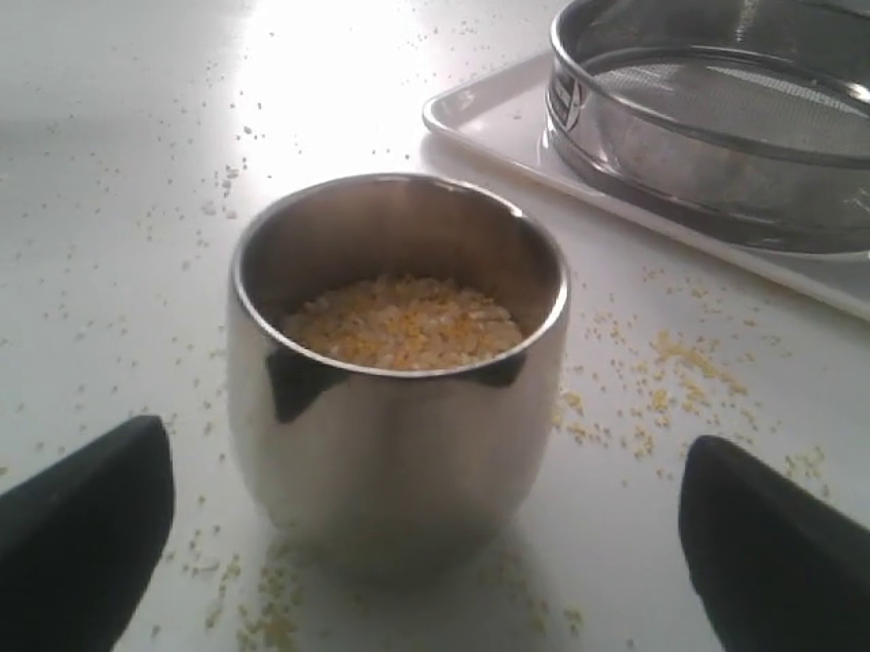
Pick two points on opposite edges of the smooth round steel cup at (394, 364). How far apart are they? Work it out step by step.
True span ≈ 9.6 cm
Endpoints: (379, 579), (408, 174)
Span in the image = √((408 - 379)² + (579 - 174)²) = 406 px
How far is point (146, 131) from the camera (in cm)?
34.0
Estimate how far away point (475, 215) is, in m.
0.166
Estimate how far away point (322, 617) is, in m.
0.159
